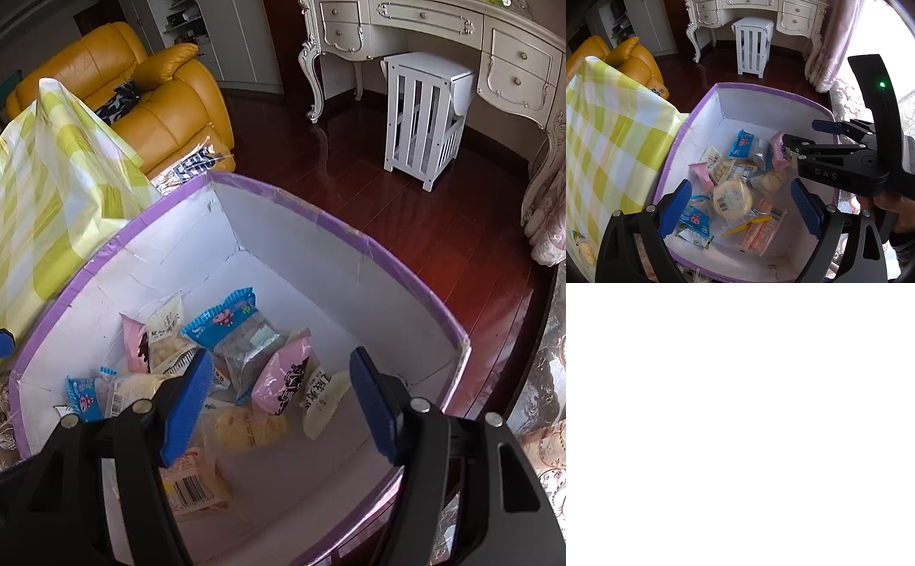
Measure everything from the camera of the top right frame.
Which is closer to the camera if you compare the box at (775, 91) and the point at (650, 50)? The box at (775, 91) sits closer.
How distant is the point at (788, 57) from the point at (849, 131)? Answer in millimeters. It comes to 1580 mm.
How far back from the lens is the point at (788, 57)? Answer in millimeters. 1302 mm, roughly.
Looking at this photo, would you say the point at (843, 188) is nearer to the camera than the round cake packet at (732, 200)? yep
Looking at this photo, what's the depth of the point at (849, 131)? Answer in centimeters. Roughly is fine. The depth is 13 cm.
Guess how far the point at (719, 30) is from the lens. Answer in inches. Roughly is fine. 49 in or so.
